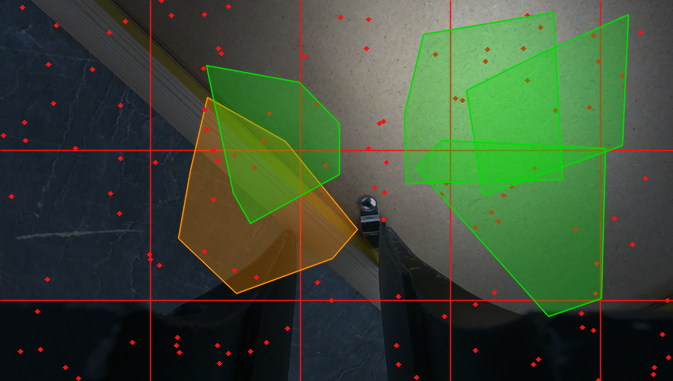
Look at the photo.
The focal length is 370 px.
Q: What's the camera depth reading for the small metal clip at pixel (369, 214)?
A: 15.3 cm
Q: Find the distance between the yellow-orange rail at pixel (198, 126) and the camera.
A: 14.3 cm
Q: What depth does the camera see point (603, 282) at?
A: 15.4 cm
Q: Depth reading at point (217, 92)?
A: 13.9 cm
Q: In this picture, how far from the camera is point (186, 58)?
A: 13.5 cm
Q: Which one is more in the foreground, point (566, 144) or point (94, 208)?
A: Point (566, 144)
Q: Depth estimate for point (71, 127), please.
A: 15.9 cm
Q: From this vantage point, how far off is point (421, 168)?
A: 14.4 cm
